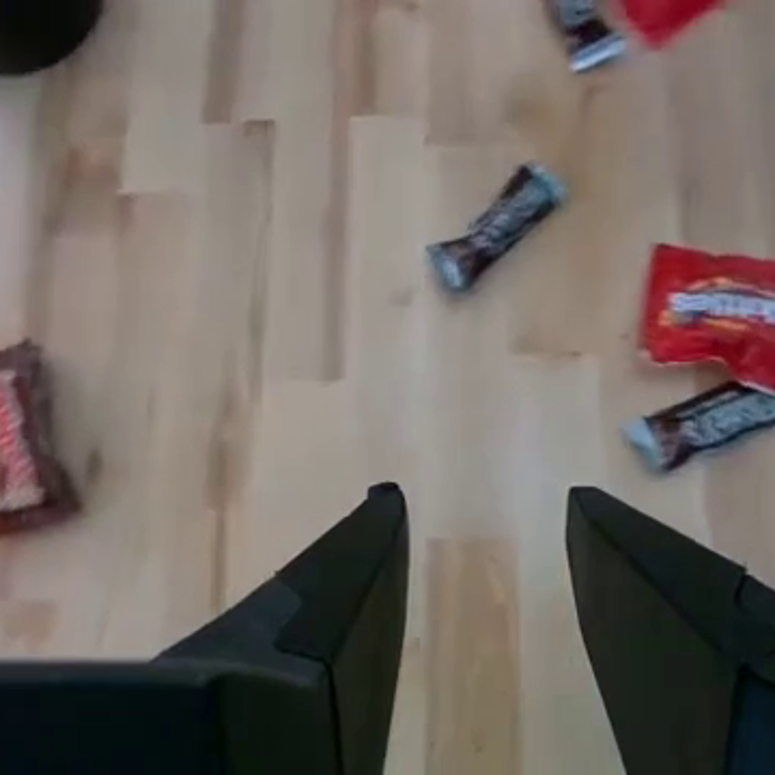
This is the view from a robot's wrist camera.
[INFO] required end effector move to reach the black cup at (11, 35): 0.244 metres left, then 0.113 metres up, then 0.335 metres forward.
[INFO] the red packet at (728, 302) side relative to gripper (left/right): Right.
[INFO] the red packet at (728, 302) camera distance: 0.339 metres.
